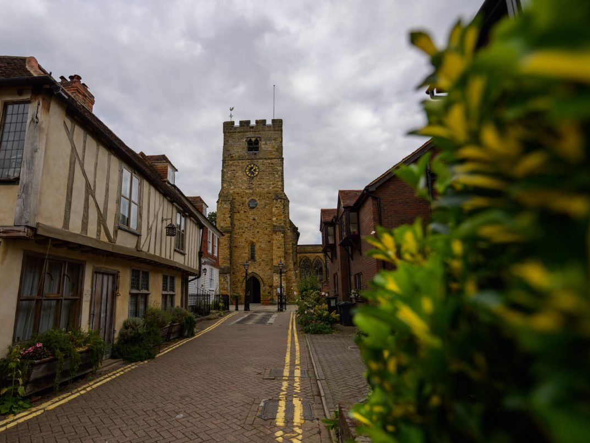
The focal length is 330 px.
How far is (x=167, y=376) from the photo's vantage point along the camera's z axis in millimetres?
7126

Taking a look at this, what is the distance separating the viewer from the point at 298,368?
7.90 m

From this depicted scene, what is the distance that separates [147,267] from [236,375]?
579 centimetres

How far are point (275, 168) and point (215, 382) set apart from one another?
3108 centimetres

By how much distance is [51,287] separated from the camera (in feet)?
22.4

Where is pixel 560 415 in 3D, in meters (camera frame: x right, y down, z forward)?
(0.43, 0.31, 0.54)

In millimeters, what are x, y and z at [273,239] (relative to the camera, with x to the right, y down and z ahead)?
(-2237, 1880, 34387)

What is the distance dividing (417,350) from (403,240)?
0.46 meters

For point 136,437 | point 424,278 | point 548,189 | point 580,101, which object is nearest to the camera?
point 580,101

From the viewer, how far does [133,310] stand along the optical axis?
10.3 metres

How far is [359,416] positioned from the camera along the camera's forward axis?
1497mm

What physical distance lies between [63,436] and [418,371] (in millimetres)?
5358

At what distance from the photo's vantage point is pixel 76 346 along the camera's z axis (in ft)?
21.9

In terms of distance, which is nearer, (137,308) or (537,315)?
(537,315)

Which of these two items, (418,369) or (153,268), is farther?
(153,268)

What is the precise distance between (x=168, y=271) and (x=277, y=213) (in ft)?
72.8

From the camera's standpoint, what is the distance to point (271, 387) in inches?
251

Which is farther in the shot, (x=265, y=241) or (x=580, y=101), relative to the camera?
(x=265, y=241)

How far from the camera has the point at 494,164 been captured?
32.2 inches

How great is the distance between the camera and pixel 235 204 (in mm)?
35670

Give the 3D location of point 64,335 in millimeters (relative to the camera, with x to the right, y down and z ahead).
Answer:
(-4483, 2217, 6260)

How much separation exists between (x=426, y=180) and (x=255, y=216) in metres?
24.2

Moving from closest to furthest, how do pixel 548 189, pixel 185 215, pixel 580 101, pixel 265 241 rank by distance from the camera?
pixel 580 101 → pixel 548 189 → pixel 185 215 → pixel 265 241
